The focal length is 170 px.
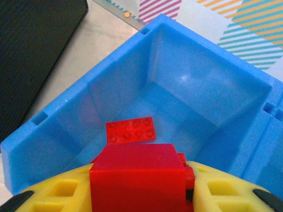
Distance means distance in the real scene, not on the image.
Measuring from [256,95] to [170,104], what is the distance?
0.392 feet

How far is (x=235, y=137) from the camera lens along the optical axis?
0.161 m

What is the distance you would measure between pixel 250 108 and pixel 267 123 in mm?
36

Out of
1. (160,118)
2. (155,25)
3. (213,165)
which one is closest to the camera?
(213,165)

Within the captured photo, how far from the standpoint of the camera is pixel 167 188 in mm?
71

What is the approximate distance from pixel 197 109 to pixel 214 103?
0.117 feet

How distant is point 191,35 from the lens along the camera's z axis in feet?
0.599

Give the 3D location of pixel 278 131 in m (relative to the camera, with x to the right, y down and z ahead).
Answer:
(0.116, 0.021, 0.143)

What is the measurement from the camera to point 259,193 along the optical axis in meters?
0.060

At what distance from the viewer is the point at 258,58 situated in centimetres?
26.7

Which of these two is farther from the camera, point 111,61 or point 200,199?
point 111,61

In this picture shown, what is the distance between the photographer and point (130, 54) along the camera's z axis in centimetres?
18.1

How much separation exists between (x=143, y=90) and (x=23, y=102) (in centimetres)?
16.7

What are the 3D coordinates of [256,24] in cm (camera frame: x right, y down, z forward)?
(16.4, -11.4, 24.0)

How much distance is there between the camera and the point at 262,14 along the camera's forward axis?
0.228m

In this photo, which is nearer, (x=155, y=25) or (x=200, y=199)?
(x=200, y=199)

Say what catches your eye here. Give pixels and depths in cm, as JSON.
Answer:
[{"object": "blue tray", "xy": [110, 88], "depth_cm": 19.2}]

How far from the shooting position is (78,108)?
16.5 cm
